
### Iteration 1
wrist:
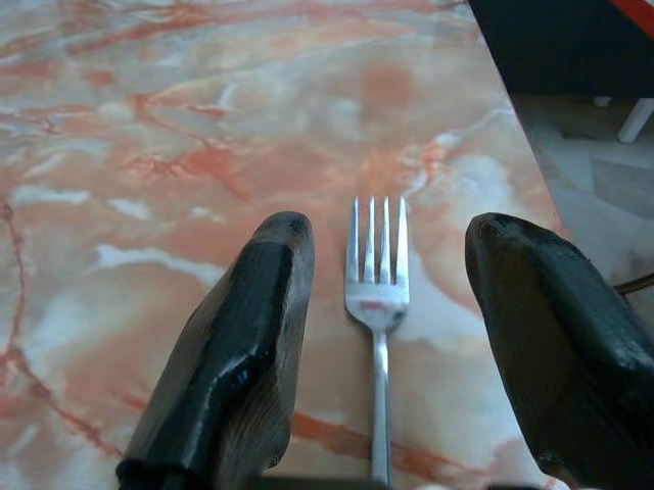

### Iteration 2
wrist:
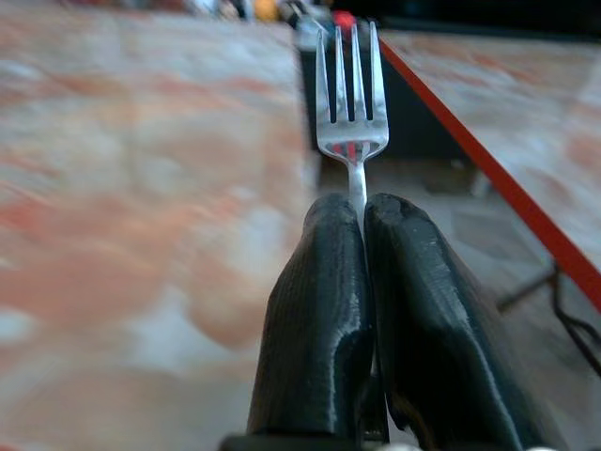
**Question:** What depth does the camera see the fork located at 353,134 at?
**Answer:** 12.2 centimetres

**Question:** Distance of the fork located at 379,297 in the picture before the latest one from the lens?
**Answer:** 15.2 centimetres

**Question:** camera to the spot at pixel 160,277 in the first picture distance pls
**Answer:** 16.2 centimetres

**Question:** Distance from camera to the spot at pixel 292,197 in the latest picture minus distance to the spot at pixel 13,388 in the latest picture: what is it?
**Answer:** 12.1 centimetres

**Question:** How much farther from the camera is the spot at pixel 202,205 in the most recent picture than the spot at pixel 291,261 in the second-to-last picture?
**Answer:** 17.3 centimetres

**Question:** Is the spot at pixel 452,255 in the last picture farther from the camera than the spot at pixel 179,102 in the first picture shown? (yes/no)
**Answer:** No

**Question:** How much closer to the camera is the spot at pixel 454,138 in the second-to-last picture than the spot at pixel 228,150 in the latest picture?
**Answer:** 8.7 centimetres

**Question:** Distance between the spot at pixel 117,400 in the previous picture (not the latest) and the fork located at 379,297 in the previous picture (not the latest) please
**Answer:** 9.3 centimetres

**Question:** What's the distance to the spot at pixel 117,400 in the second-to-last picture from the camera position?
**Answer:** 12.8 centimetres

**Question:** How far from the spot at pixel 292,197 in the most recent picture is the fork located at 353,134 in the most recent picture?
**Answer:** 14.2 centimetres

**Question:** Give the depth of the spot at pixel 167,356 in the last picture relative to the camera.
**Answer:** 15.5 centimetres

